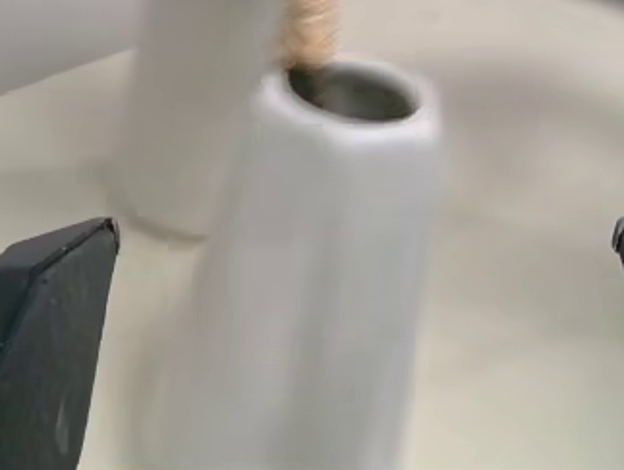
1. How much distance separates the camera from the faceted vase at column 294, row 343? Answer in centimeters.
About 17.5 centimeters from the camera.
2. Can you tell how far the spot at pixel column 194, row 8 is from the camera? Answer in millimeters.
I'd estimate 277 millimeters.
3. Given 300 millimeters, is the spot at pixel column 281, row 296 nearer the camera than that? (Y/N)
Y
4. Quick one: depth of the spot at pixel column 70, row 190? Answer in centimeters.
Roughly 35.2 centimeters from the viewpoint.
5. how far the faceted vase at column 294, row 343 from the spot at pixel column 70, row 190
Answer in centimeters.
approx 21.2 centimeters
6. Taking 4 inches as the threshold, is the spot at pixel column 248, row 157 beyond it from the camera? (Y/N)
Y
